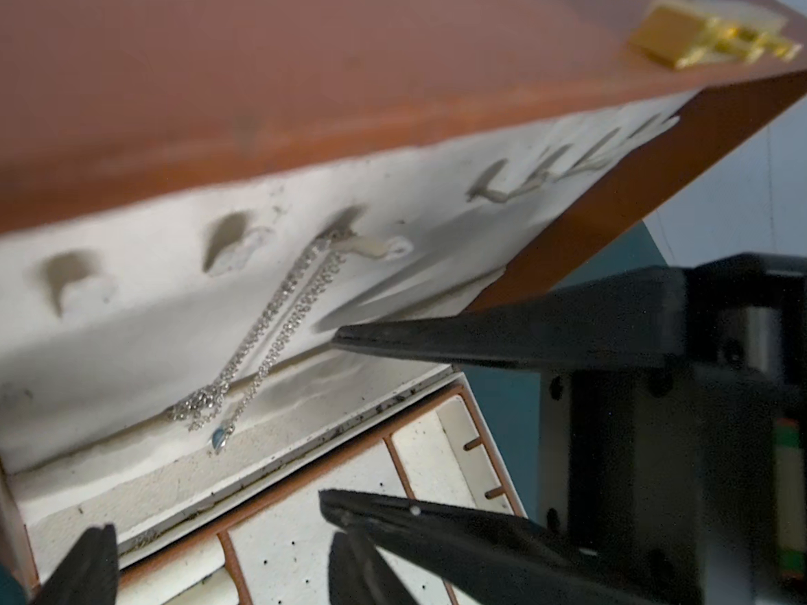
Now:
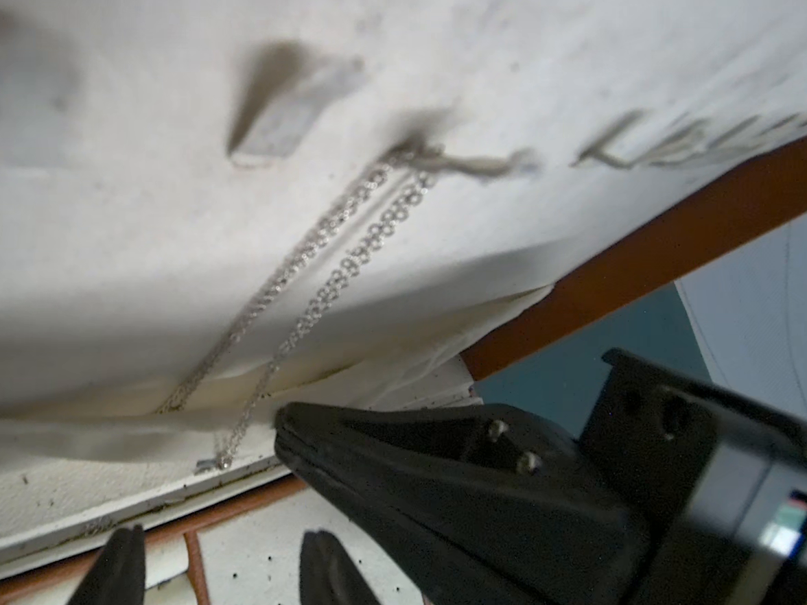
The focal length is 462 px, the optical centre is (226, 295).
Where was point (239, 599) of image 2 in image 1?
[271, 581]
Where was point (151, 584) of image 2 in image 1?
[193, 566]
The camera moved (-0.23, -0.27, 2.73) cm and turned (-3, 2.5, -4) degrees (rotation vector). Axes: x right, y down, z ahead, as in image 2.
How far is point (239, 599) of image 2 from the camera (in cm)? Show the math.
Same point in image 1: (271, 581)
Lens distortion: small, but non-square pixels can throw off triangulation
Depth by eye ≈ 15.5 cm
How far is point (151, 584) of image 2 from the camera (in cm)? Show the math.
Same point in image 1: (193, 566)
Lens distortion: small, but non-square pixels can throw off triangulation
Depth by eye ≈ 14.5 cm
